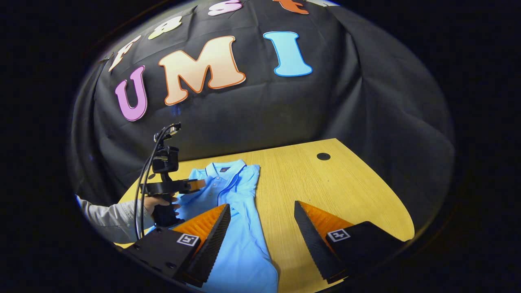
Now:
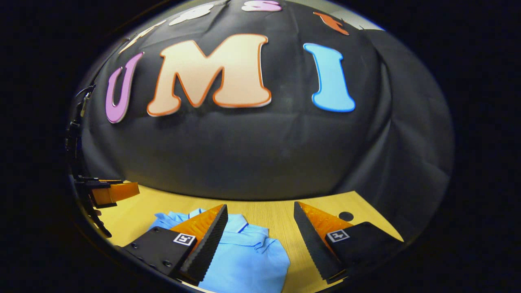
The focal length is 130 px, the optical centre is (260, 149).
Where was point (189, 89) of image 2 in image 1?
[191, 83]
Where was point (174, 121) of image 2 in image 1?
[186, 105]
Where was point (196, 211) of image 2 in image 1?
[210, 165]
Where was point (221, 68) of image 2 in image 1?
[208, 65]
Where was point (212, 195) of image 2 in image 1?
[221, 151]
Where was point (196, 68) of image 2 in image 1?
[191, 69]
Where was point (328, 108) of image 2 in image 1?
[288, 75]
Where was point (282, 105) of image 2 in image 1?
[254, 80]
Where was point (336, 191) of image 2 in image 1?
[318, 138]
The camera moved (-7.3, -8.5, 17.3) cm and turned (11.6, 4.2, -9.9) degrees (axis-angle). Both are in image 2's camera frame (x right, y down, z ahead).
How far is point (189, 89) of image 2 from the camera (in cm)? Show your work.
Match in image 1: (191, 83)
Lens distortion: too large to triangulate
Depth ≈ 26.7 cm
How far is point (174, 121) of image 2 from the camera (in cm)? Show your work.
Match in image 1: (186, 105)
Lens distortion: too large to triangulate
Depth ≈ 29.2 cm
